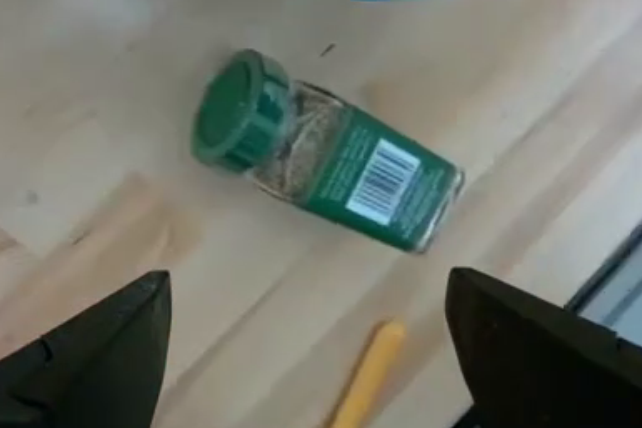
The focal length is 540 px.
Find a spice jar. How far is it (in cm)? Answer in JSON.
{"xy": [280, 132], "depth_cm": 18.5}
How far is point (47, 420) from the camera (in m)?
0.058
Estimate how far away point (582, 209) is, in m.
0.332
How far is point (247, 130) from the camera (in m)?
0.180
